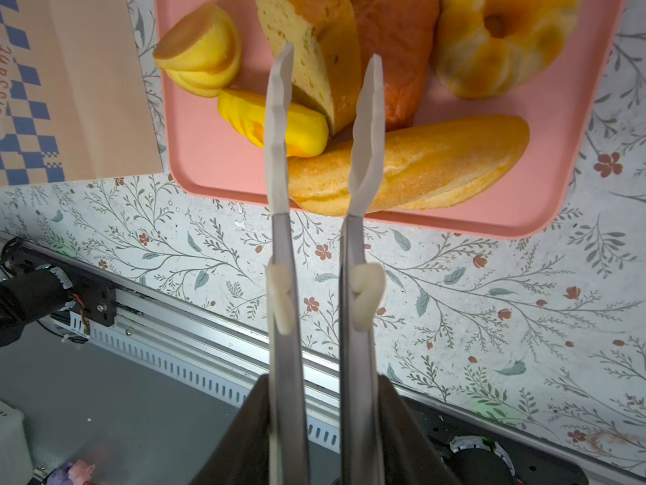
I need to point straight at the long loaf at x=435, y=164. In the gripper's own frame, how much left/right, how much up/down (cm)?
8.0 cm right, 4.4 cm up

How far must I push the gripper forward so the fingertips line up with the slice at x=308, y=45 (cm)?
~12.4 cm

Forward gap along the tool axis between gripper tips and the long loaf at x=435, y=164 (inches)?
~5.1 in

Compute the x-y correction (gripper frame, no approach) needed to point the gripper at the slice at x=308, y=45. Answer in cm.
0.7 cm left, 10.9 cm up

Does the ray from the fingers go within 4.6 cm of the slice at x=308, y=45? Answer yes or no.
No

